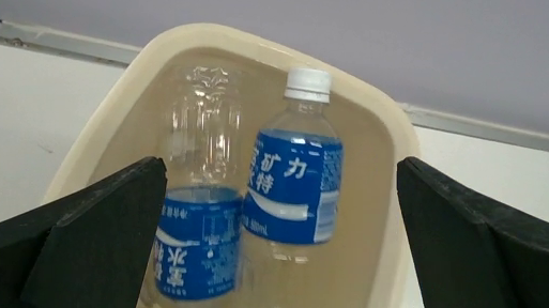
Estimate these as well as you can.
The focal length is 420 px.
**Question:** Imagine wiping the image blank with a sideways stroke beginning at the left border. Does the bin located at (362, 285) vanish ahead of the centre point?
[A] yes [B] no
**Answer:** B

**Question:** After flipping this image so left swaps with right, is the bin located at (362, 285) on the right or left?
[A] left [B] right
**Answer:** A

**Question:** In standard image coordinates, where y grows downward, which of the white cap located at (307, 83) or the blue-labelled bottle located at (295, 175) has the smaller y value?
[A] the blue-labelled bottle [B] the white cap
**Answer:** B

